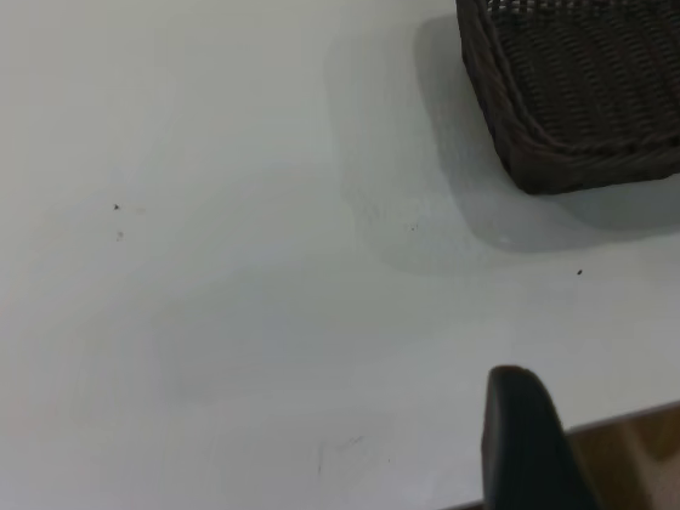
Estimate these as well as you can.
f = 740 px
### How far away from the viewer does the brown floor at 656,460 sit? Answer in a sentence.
It's 0.411 m away.

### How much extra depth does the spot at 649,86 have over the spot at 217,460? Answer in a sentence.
My estimate is 0.092 m.

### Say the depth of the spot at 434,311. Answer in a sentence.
The spot at 434,311 sits about 0.448 m away.

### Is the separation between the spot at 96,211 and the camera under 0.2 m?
No

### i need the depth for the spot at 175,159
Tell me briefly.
About 0.499 m.

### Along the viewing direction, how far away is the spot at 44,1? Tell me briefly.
0.562 m or so.

